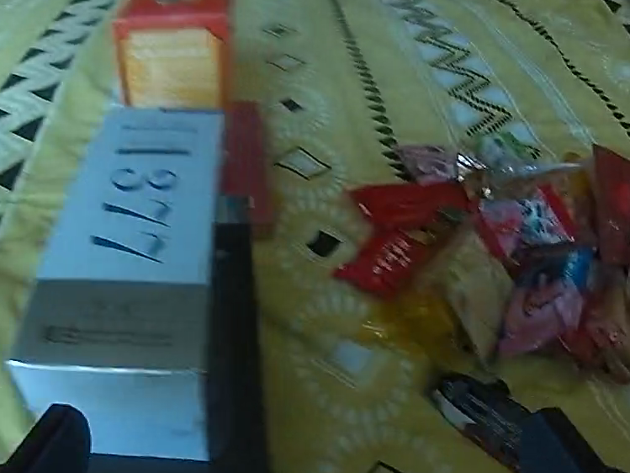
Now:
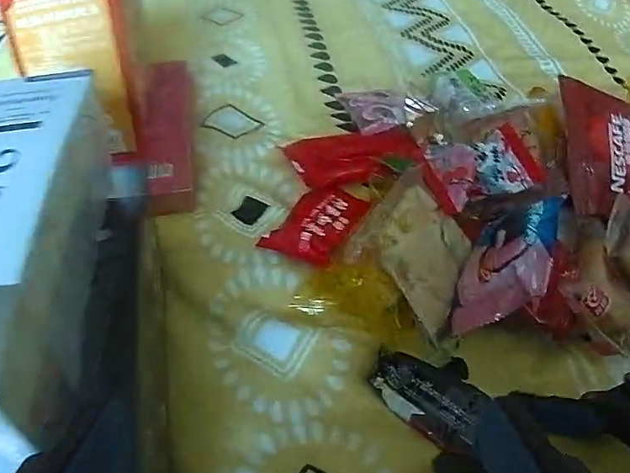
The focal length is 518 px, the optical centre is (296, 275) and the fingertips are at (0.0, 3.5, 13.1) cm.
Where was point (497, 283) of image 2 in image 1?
[539, 318]
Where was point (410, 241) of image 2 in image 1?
[469, 279]
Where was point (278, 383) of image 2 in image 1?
[352, 393]
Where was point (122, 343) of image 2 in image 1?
[243, 348]
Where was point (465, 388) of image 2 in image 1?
[510, 404]
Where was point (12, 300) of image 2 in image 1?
[204, 296]
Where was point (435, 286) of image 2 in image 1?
[487, 318]
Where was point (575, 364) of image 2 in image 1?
[597, 389]
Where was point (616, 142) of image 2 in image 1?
out of view
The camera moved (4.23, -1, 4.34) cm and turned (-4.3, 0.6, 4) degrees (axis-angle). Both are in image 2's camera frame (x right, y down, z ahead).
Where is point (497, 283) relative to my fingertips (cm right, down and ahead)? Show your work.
In image 1: (539, 318)
Lens distortion: too large to triangulate
Depth ≈ 24.1 cm
Right of the camera ≈ 9.8 cm
Down from the camera ≈ 0.4 cm
Offset = (right, down, depth) − fingertips = (9.8, 0.4, 24.1) − (0.0, 3.5, 13.1) = (9.8, -3.1, 11.0) cm
Is that point where the fingertips would close? no
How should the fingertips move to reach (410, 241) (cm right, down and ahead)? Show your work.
In image 1: (469, 279)
Lens distortion: too large to triangulate
Depth ≈ 25.2 cm
Right of the camera = (x − centre x) × depth ÷ focal length = (410 − 296) × 25.2 ÷ 518 = 5.5 cm
Down from the camera = (y − centre y) × depth ÷ focal length = (241 − 275) × 25.2 ÷ 518 = -1.7 cm
Offset = (right, down, depth) − fingertips = (5.5, -1.7, 25.2) − (0.0, 3.5, 13.1) = (5.5, -5.2, 12.1) cm
Is that point where the fingertips would close? no
